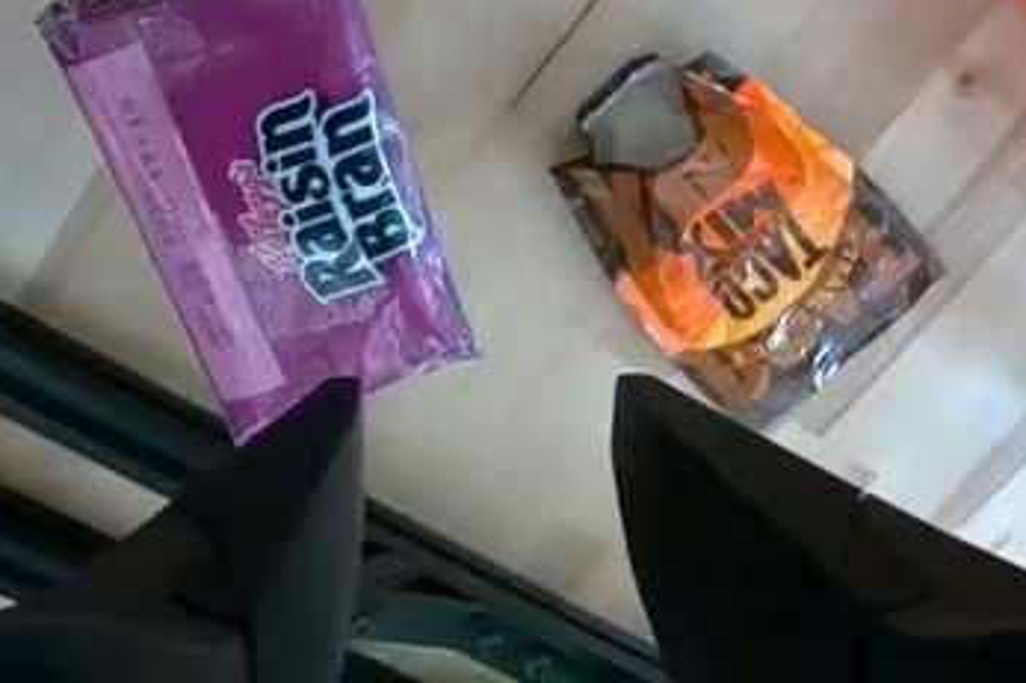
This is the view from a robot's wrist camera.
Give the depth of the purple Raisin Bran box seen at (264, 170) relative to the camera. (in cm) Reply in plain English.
The estimated depth of the purple Raisin Bran box seen at (264, 170) from the camera is 13.2 cm.

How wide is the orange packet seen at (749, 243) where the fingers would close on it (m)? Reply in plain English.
Measured across, the orange packet seen at (749, 243) comes to 0.071 m.

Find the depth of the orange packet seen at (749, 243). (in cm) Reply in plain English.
The camera sees the orange packet seen at (749, 243) at a depth of 27.7 cm.

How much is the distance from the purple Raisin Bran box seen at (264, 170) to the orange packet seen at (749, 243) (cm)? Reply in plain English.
The estimated distance from the orange packet seen at (749, 243) to the purple Raisin Bran box seen at (264, 170) is 18.6 cm.

